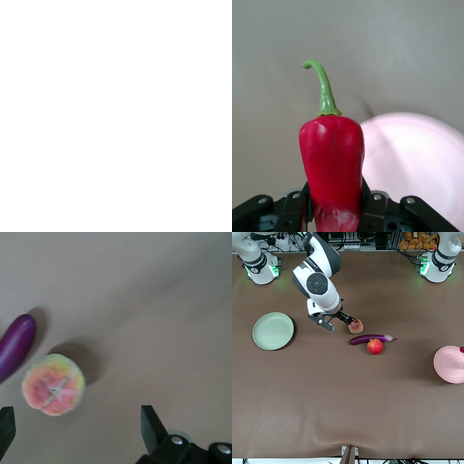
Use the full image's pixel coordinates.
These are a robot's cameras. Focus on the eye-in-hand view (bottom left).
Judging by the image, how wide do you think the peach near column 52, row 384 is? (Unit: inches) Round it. I'd put it at 3 in.
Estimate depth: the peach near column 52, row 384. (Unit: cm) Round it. 25 cm from the camera.
